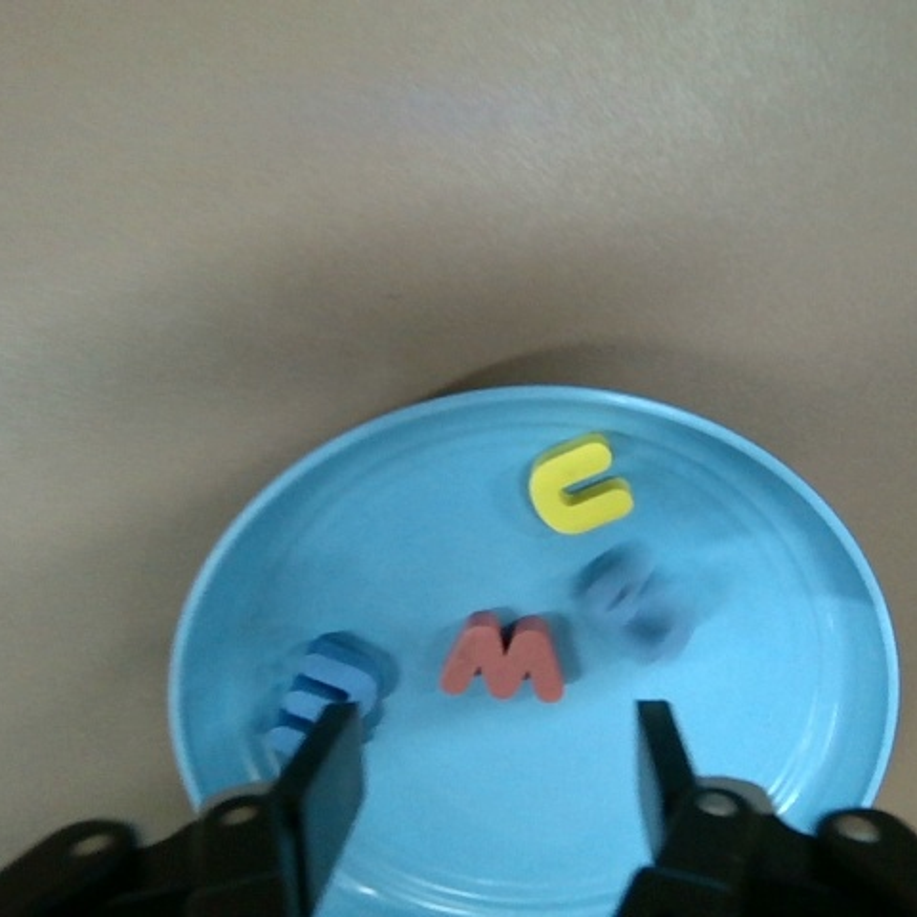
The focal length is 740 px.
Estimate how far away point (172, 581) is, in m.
0.21
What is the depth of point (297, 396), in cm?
19.6
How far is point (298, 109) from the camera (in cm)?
17.4
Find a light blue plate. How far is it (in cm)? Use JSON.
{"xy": [501, 803], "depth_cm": 23.5}
